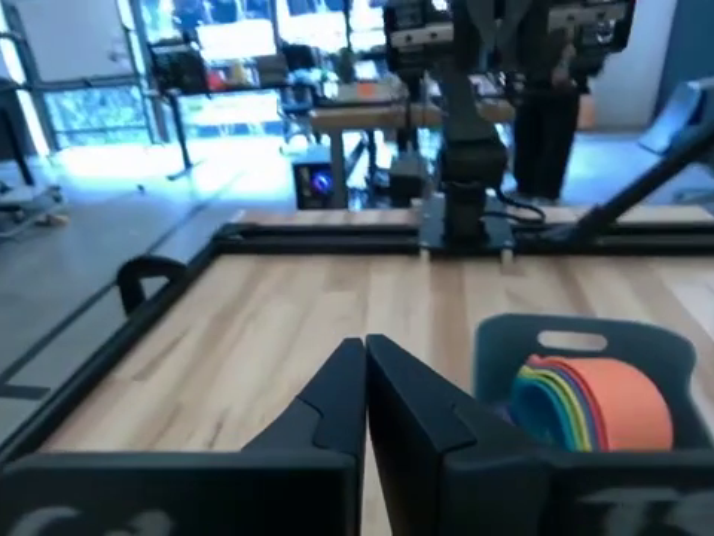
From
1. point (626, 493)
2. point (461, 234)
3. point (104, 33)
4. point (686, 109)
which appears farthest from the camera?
point (104, 33)

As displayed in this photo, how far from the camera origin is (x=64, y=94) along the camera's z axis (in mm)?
4310

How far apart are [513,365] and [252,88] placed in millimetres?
3547

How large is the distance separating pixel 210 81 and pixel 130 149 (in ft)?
5.335

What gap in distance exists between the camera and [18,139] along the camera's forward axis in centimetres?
340.9

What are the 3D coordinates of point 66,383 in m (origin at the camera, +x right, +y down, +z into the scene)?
(-0.272, 0.108, 0.427)

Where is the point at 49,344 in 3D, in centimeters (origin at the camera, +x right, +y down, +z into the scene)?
(-125.5, 31.3, 185.5)

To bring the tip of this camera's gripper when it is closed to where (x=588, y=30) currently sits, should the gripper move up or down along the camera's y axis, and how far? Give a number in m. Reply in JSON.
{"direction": "up", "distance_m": 0.199}

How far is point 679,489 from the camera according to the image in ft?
0.123

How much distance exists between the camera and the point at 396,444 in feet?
0.255

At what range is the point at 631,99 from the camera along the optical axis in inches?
162.49

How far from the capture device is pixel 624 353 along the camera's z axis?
0.379 meters

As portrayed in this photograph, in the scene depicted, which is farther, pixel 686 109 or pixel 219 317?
pixel 686 109

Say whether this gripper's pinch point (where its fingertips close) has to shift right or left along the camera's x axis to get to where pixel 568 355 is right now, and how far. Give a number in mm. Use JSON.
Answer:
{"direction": "right", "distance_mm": 163}

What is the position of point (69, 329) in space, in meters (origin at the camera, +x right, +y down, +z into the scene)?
(-1.238, 0.265, 1.963)

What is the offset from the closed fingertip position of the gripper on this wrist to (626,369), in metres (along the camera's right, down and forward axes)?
(0.176, 0.048, 0.221)

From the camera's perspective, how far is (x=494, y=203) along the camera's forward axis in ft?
2.494

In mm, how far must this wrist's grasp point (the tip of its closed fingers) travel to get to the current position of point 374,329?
423

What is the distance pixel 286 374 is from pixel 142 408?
0.135 meters

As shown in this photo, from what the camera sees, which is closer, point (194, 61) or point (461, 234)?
point (461, 234)

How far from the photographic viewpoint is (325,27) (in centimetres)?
357.9

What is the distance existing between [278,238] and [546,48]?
1.552ft

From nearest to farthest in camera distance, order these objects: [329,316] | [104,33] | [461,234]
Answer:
[329,316], [461,234], [104,33]

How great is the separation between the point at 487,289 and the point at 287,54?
331.9cm

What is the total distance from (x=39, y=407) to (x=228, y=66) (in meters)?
3.589

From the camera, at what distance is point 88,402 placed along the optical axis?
16.77 inches

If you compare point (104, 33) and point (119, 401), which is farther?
point (104, 33)
